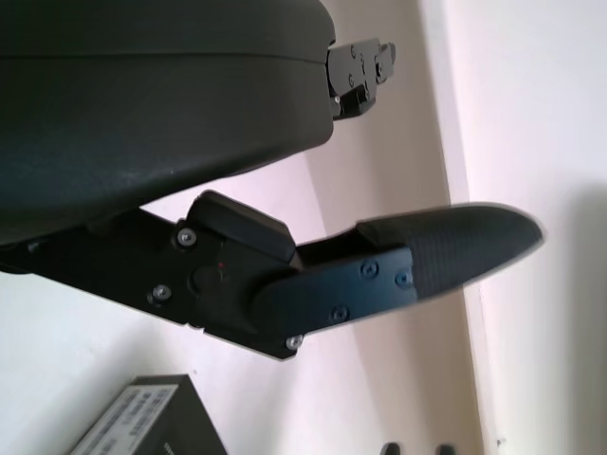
**Question:** How far is point (73,442) from me, looking through this camera?
**Answer:** Around 18.6 cm

